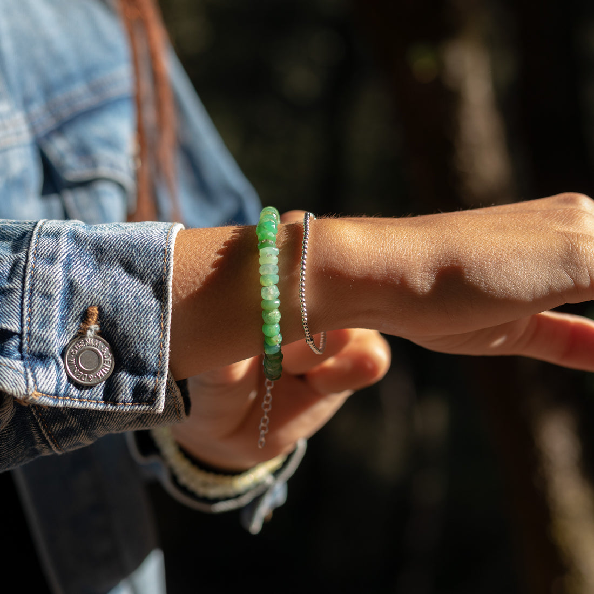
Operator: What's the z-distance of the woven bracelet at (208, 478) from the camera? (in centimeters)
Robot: approx. 36.7 cm
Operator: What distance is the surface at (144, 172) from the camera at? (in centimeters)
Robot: approx. 42.1 cm
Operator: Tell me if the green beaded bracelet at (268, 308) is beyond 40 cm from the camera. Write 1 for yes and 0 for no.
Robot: 0
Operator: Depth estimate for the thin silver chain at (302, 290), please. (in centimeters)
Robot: approx. 26.2 cm
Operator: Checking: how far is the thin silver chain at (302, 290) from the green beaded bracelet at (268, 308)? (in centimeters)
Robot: approx. 1.3 cm
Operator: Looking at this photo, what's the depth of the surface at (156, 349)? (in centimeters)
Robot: approx. 25.9 cm
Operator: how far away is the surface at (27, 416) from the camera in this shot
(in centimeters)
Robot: approx. 25.9 cm
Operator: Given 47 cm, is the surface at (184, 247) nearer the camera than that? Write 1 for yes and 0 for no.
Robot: 1
